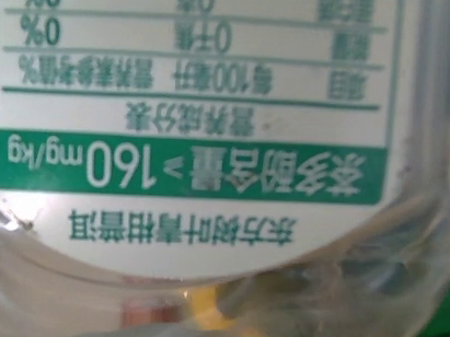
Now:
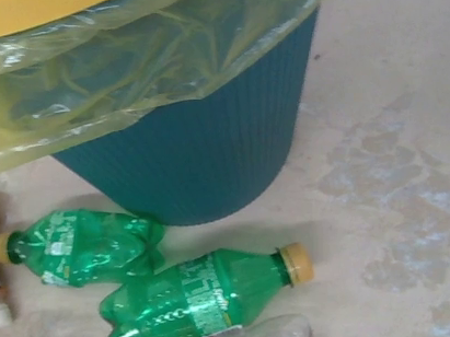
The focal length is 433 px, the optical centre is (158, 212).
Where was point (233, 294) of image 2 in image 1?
out of view
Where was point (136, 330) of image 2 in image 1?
out of view
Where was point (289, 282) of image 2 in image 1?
out of view
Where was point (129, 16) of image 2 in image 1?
out of view
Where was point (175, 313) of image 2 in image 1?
out of view
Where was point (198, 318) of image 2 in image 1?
out of view
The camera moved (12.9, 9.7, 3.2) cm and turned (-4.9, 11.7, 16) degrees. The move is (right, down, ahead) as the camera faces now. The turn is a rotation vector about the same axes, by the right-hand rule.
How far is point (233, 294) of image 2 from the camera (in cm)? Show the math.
In image 1: out of view, so can't triangulate
Estimated depth: about 30.1 cm
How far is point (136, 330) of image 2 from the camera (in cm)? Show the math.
In image 1: out of view, so can't triangulate
Estimated depth: about 31.6 cm
